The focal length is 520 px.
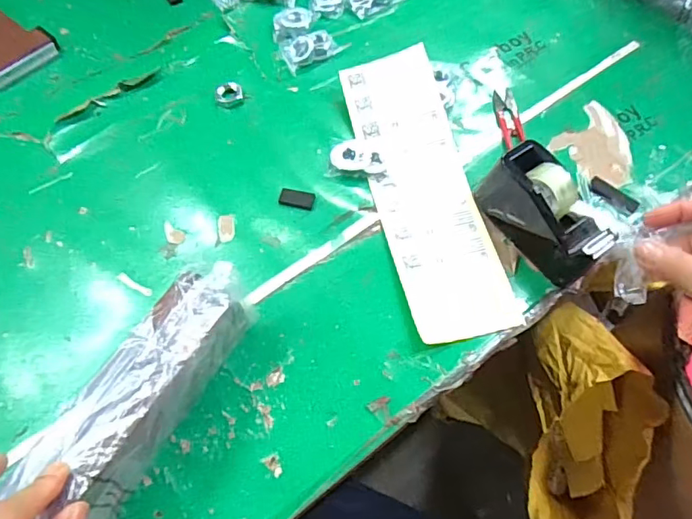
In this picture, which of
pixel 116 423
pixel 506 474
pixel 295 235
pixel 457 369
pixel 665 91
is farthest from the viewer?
pixel 506 474

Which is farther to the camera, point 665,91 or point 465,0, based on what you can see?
point 465,0

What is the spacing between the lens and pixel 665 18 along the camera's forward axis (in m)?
0.589

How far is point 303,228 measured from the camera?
0.472 m

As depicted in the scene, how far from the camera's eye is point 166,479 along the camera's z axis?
1.208ft

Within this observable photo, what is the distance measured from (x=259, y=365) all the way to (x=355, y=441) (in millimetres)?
95

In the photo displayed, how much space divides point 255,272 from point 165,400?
13.9 centimetres

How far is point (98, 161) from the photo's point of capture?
1.640ft

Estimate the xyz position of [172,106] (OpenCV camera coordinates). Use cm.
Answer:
(-17.7, -15.7, 53.1)

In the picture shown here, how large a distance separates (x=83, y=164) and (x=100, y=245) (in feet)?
0.309

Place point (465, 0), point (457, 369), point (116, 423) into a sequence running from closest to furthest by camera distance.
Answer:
point (116, 423) → point (457, 369) → point (465, 0)

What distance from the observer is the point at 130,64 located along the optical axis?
56.6 centimetres

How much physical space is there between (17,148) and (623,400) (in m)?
0.745

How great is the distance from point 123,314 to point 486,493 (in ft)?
2.513

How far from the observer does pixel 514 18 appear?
1.971 feet

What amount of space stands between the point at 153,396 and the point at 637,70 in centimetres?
57.3

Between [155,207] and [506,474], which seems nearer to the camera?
[155,207]

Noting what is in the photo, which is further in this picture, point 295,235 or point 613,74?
point 613,74

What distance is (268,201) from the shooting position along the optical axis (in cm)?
48.2

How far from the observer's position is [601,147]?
1.680ft

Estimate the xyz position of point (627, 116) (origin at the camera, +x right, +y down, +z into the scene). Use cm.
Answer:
(28.9, -14.7, 53.2)

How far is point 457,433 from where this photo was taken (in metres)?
0.971

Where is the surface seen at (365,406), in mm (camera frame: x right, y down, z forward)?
(15, 112, 395)
